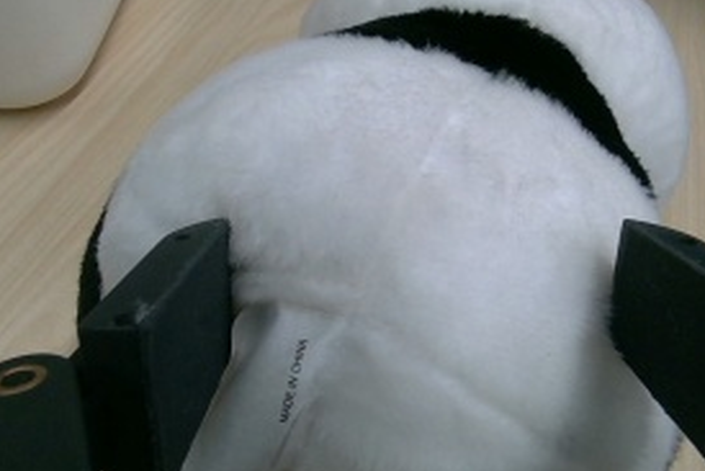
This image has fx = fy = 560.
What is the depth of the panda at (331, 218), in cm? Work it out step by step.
Actual span ≈ 11.0 cm
Edge pixels: (104, 218), (657, 218)
Apparent span = 657 - 104 = 553 px
Distance from the camera = focal length × actual span / apparent span = 560 × 11.0 / 553 = 11.1 cm
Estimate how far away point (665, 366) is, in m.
0.082
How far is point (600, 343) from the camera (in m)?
0.093
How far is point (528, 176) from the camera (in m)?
0.097
